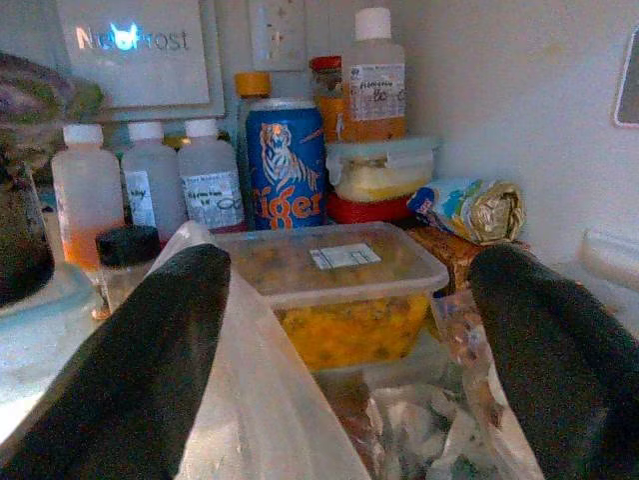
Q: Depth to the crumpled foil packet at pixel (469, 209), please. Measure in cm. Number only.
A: 27.5
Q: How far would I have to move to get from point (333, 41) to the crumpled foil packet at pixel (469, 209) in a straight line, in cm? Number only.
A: 24.1
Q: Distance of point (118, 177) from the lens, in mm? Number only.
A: 301
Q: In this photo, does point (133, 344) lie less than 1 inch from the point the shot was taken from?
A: no
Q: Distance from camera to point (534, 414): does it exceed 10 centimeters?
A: no
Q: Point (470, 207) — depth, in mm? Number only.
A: 274
